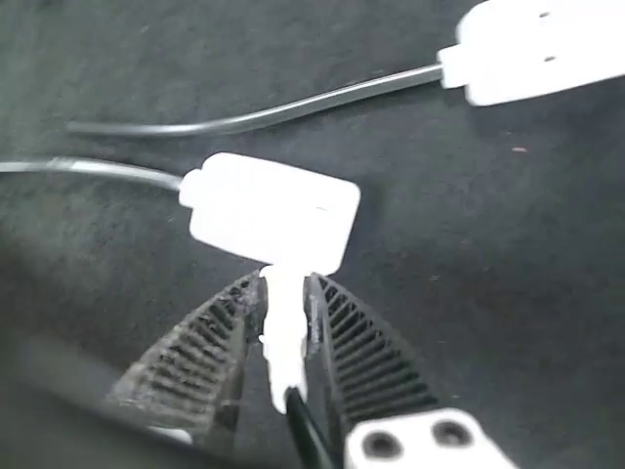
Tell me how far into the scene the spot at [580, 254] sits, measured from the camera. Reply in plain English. The camera is 16.2 cm from the spot at [580, 254].
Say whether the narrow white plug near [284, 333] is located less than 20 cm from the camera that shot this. Yes.
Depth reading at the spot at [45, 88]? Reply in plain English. It's 16.4 cm away.
